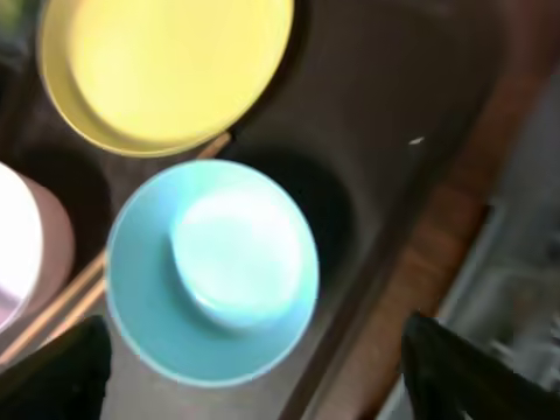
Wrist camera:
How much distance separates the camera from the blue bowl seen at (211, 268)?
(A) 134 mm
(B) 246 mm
B
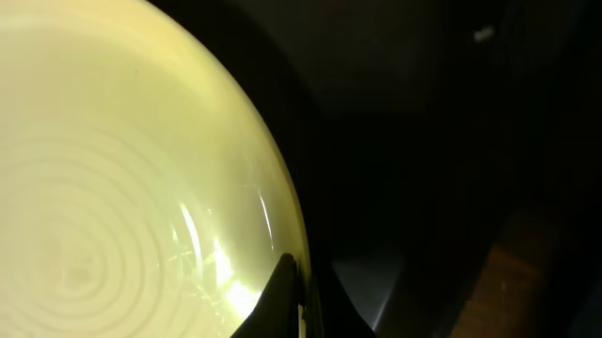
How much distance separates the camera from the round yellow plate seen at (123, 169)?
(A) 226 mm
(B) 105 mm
B
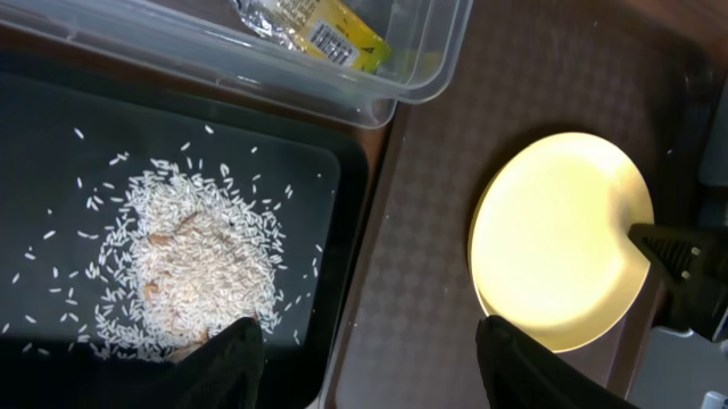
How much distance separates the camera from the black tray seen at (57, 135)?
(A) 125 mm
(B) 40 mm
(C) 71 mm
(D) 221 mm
D
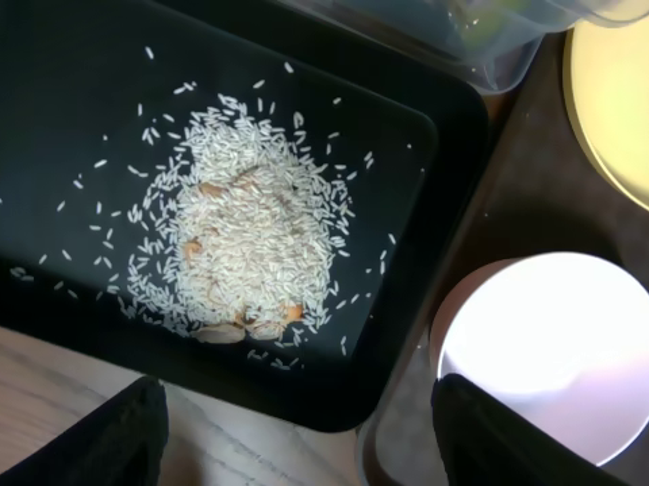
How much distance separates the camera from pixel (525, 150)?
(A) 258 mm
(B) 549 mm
A
